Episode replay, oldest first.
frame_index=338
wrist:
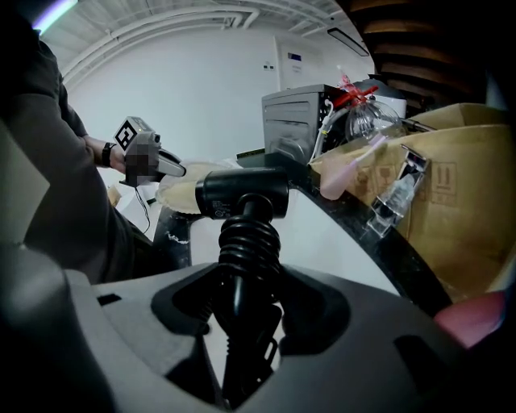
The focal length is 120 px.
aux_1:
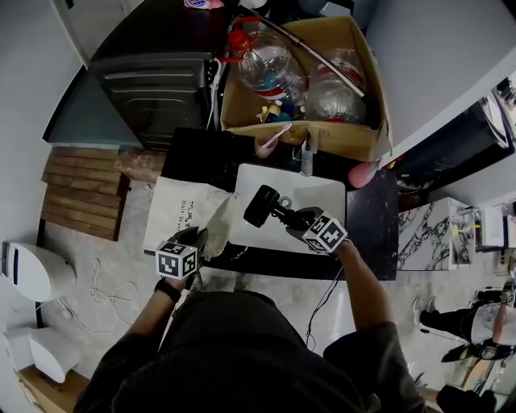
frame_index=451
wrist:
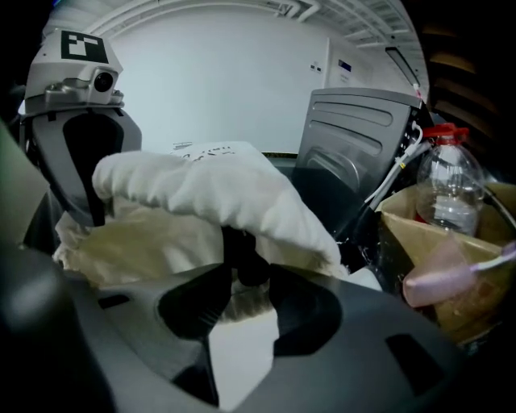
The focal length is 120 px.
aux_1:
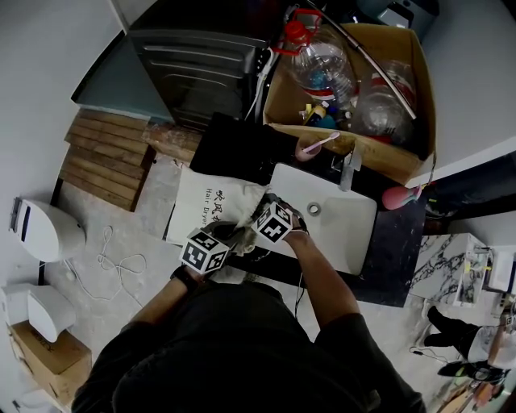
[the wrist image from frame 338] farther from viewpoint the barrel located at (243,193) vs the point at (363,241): The point at (363,241)
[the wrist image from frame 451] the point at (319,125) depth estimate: 46.6 centimeters
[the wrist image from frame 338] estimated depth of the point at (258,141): 202.8 centimeters
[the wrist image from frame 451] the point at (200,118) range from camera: 136.0 centimeters
